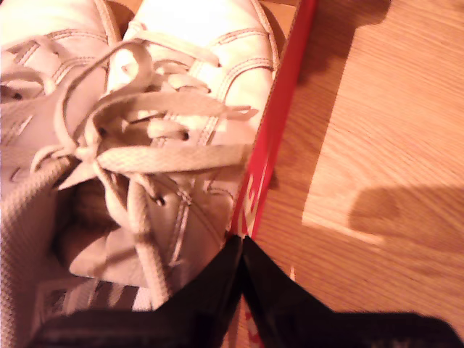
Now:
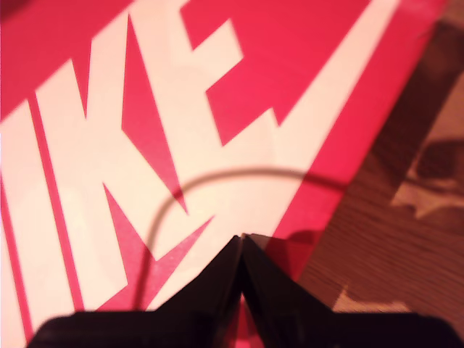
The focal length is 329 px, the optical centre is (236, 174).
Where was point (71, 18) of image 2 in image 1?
out of view
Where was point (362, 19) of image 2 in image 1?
out of view
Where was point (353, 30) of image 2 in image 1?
out of view
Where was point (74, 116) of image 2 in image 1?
out of view
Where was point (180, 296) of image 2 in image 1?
on the gripper
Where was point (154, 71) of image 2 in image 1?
out of view
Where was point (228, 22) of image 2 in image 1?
out of view
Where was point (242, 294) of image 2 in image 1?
on the gripper
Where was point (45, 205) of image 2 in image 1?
out of view
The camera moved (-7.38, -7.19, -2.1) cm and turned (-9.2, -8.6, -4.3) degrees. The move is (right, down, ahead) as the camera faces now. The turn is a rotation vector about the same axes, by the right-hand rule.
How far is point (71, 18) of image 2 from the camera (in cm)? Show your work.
Same point in image 1: out of view, so can't triangulate
Depth ≈ 17.1 cm
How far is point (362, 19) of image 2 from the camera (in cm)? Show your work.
Same point in image 1: out of view, so can't triangulate
Depth ≈ 14.0 cm
